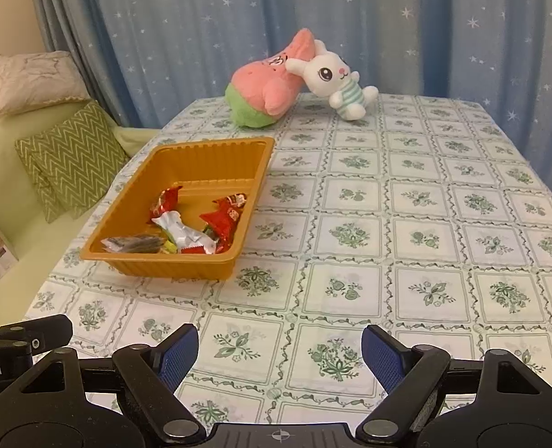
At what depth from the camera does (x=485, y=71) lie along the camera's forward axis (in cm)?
71.8

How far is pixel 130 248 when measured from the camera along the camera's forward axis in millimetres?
394

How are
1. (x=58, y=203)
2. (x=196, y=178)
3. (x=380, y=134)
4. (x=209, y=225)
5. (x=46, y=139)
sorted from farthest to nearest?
(x=58, y=203)
(x=46, y=139)
(x=380, y=134)
(x=196, y=178)
(x=209, y=225)

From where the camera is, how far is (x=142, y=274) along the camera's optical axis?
41.4cm

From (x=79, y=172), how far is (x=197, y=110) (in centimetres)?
64.3

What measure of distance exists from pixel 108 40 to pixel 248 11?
73.1 cm

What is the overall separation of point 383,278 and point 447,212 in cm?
16.3

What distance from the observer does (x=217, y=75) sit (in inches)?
43.32

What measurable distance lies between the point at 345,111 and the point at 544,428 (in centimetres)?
69.0

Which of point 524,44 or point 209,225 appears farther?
point 524,44

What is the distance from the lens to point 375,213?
0.46 m

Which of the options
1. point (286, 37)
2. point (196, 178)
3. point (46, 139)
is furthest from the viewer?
point (46, 139)

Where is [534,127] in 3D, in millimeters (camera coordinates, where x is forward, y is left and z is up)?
(736, -732, 293)

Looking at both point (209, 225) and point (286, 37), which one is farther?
point (286, 37)

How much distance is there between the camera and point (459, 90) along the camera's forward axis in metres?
0.80

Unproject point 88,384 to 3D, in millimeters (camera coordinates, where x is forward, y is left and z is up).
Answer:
(77, 53, -44)

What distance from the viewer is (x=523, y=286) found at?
12.92 inches

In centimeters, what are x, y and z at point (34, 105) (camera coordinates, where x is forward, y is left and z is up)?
(108.5, 99.0, 51.1)

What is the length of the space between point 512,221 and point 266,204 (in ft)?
1.23

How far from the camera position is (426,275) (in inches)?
14.48

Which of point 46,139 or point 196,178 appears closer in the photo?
point 196,178

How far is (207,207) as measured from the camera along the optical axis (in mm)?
521

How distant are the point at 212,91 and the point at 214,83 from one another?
3.4cm
